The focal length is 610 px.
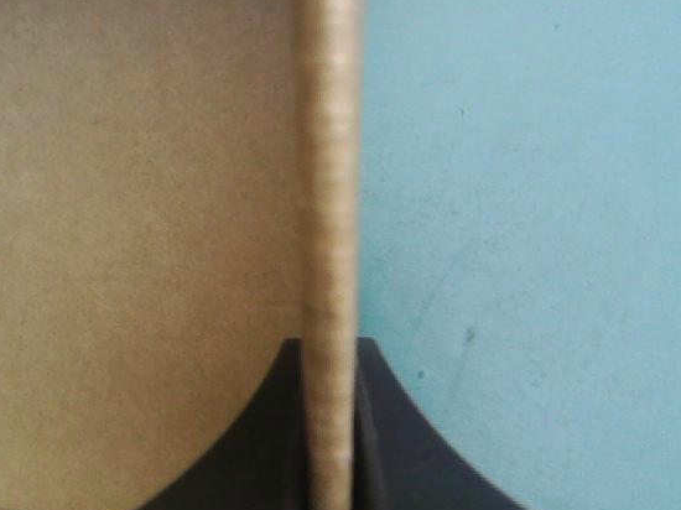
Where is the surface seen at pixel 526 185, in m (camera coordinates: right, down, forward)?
(0.118, -0.045, 0.390)

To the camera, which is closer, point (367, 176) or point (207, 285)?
point (207, 285)

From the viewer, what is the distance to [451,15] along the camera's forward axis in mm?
410

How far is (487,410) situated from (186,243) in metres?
0.27

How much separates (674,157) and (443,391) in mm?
205

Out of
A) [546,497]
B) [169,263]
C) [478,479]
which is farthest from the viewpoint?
[546,497]

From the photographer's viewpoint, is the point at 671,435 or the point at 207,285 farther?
the point at 671,435

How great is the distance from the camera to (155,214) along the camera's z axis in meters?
0.14

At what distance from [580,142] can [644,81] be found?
2.35 inches

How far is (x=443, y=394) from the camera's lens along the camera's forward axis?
370 millimetres

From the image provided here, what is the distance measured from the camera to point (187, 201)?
0.464ft

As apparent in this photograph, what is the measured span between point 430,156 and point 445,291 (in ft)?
0.29

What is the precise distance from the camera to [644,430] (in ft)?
1.19

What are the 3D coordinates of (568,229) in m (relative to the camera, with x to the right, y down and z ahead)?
(0.141, -0.016, 0.385)

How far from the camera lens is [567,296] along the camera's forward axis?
1.239 ft

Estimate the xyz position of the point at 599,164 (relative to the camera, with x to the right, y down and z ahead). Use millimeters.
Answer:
(163, -58, 391)

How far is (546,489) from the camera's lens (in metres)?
0.36

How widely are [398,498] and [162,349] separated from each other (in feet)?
0.31

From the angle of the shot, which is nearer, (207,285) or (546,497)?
(207,285)

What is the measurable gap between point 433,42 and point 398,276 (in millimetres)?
161

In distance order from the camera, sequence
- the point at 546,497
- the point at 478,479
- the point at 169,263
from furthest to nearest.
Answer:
the point at 546,497 > the point at 169,263 > the point at 478,479

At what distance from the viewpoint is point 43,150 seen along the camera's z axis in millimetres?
139

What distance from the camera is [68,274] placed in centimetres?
14.8
